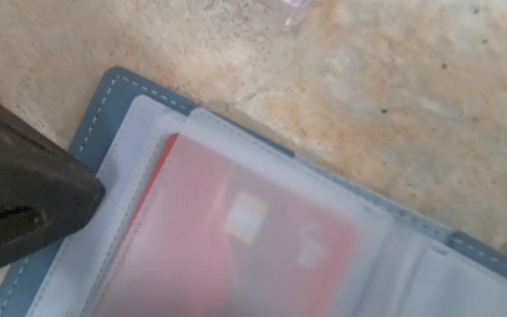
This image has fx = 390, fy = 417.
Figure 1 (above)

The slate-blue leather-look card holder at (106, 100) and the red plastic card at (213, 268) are two inches apart.
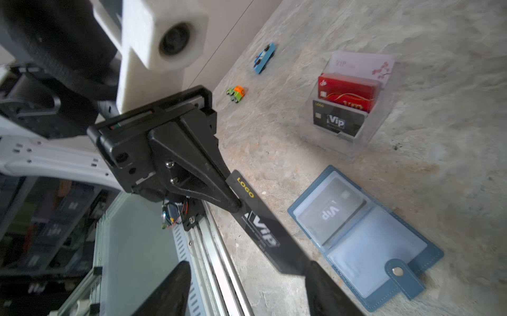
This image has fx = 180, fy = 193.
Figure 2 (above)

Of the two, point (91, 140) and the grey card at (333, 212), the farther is the grey card at (333, 212).
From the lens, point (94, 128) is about five inches away.
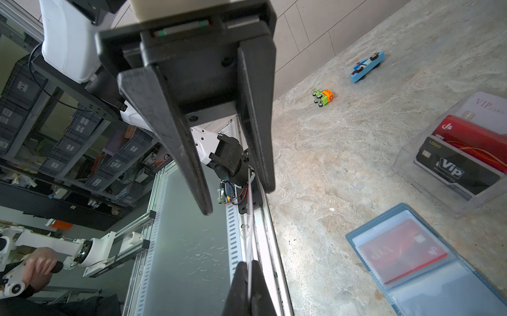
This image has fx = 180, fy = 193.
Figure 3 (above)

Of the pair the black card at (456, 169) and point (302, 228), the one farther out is point (302, 228).
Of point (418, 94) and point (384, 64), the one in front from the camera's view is point (418, 94).
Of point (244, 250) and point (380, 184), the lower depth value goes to point (380, 184).
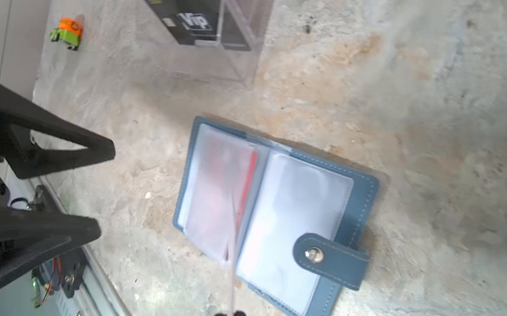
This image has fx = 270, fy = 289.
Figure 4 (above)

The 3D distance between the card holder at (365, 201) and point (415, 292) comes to two inches.
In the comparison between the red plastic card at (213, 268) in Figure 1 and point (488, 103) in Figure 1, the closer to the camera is the red plastic card at (213, 268) in Figure 1.
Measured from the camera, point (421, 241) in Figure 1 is five inches away.
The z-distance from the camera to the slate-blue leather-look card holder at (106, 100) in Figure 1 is four inches.
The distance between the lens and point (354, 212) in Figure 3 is thirteen inches.
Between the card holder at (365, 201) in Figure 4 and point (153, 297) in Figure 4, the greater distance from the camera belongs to point (153, 297) in Figure 4.
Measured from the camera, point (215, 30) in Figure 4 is nine inches away.
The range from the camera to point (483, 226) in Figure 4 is six inches.
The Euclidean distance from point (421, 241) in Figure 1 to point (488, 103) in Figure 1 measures two inches.
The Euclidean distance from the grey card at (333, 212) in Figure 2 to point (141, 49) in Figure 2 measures eleven inches.
